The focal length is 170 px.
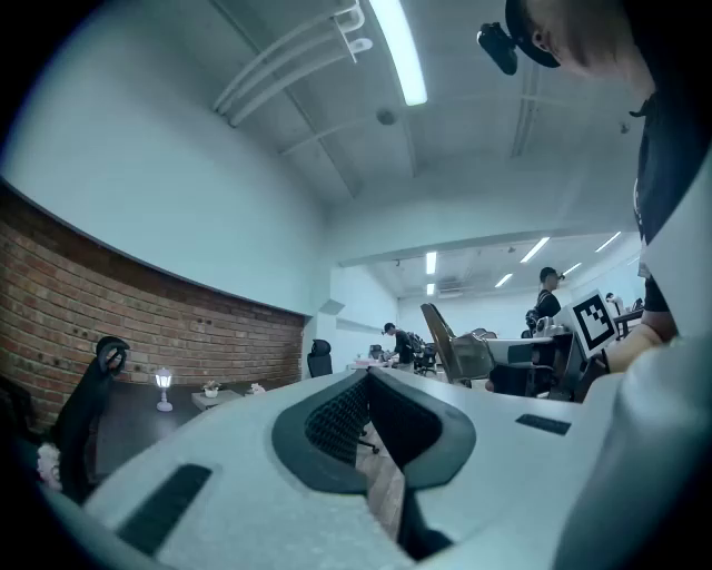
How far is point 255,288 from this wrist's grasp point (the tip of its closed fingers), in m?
1.433

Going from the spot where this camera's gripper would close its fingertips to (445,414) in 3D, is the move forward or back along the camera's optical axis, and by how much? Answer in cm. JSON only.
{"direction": "back", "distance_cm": 5.6}

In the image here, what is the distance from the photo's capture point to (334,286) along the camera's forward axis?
203.2 centimetres

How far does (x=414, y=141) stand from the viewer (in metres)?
1.741

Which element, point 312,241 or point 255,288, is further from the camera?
point 312,241

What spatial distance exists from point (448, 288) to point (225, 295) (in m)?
6.104

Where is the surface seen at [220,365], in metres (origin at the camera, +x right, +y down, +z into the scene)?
(-1.037, 0.598, 0.967)

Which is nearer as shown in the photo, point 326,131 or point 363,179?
point 326,131

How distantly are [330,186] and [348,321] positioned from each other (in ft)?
6.865

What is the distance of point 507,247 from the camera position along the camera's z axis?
3.166m

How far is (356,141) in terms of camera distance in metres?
1.705

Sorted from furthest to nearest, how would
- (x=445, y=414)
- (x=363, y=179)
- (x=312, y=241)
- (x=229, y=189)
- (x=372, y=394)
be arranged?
(x=363, y=179)
(x=312, y=241)
(x=229, y=189)
(x=372, y=394)
(x=445, y=414)

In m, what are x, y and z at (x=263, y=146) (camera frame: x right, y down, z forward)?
(-1.018, -1.455, 1.315)

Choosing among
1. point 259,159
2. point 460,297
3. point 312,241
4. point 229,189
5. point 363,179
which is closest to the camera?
point 229,189

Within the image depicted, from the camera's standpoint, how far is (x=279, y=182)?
157.0 cm

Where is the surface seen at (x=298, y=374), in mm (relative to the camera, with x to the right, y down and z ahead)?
(-697, 1008, 1707)

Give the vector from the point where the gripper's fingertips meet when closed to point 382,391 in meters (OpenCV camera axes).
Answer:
(0.005, 0.013, -0.016)

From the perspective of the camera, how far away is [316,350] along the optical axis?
163.7 centimetres

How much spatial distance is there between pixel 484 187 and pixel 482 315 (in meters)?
4.733

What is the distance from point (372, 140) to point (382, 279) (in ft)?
12.066

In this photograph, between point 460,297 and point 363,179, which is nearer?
point 363,179

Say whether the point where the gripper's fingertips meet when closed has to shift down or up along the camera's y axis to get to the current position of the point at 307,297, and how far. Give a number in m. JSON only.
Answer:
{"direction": "down", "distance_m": 0.089}

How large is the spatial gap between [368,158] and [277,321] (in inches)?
90.47

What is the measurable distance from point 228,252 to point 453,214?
2.263 meters

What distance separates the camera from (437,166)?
2001 millimetres

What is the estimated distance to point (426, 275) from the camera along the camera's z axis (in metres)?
4.865

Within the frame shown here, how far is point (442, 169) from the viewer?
196.1cm
